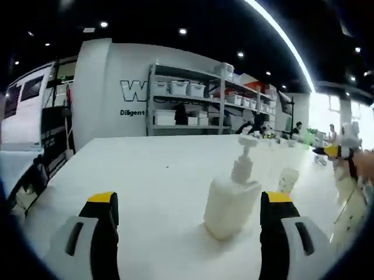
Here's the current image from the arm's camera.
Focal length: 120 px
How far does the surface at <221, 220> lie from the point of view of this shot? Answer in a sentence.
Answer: The surface at <221, 220> sits 0.17 m from the camera.
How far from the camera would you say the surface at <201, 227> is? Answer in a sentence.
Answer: In this image, the depth of the surface at <201, 227> is roughly 0.22 m.
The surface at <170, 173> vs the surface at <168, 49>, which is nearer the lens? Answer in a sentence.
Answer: Out of the surface at <170, 173> and the surface at <168, 49>, closest to the camera is the surface at <170, 173>.
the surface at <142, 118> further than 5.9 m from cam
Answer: No
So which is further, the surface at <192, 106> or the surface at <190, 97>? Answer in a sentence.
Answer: Looking at the surface at <192, 106> and the surface at <190, 97>, the one further back is the surface at <192, 106>.
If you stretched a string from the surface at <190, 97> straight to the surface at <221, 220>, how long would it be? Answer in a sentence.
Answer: Taking depth into account, the surface at <190, 97> and the surface at <221, 220> are 2.03 m apart.
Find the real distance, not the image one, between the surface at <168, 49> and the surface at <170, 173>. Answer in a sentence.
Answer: A straight line from the surface at <168, 49> to the surface at <170, 173> would be 3.10 m long.
